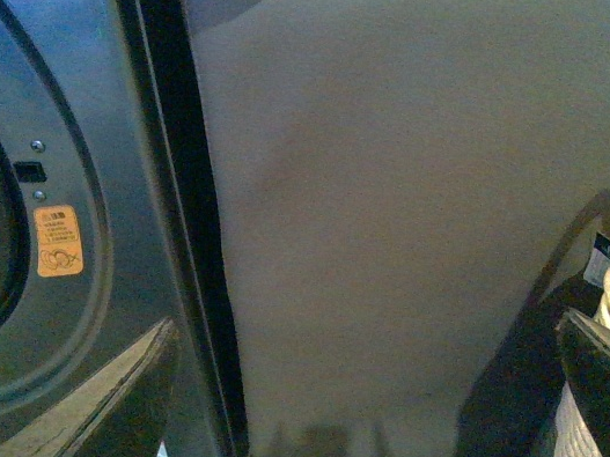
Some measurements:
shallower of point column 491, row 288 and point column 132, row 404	Point column 132, row 404
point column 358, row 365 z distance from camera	43.6 centimeters
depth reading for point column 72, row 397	7.1 centimeters
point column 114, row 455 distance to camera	8.4 centimeters
